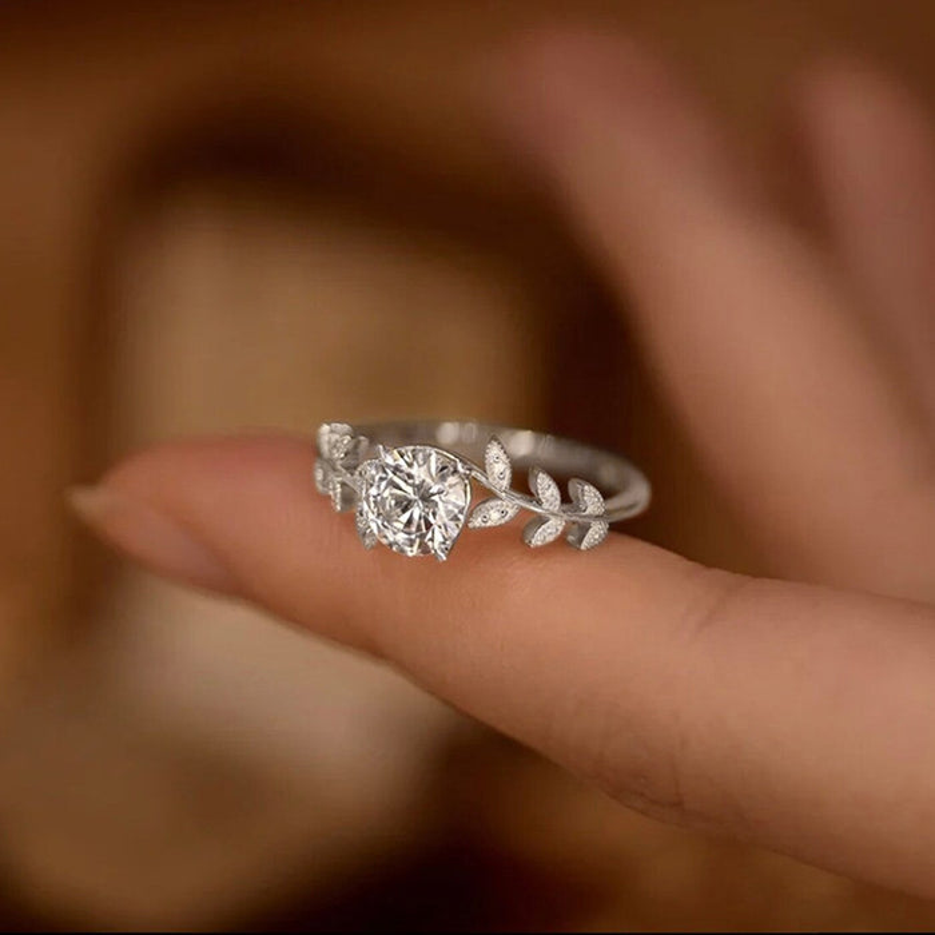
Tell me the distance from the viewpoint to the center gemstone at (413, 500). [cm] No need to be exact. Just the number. 10
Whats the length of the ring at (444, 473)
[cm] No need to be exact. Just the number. 2
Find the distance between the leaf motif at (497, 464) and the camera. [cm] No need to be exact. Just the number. 11
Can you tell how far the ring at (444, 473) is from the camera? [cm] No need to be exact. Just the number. 11
